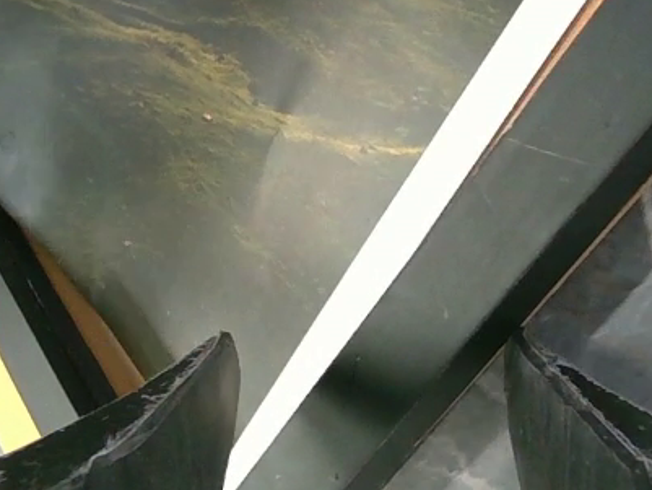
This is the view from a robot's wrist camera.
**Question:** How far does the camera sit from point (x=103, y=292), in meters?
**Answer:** 0.230 m.

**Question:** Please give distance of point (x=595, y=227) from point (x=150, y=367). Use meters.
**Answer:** 0.141 m.

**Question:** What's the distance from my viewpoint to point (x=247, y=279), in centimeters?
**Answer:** 19.2 cm.

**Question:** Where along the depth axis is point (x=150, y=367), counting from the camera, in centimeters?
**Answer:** 21.8 cm.

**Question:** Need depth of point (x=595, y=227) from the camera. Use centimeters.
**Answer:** 13.5 cm.

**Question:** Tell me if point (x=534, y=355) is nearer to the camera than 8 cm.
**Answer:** No.

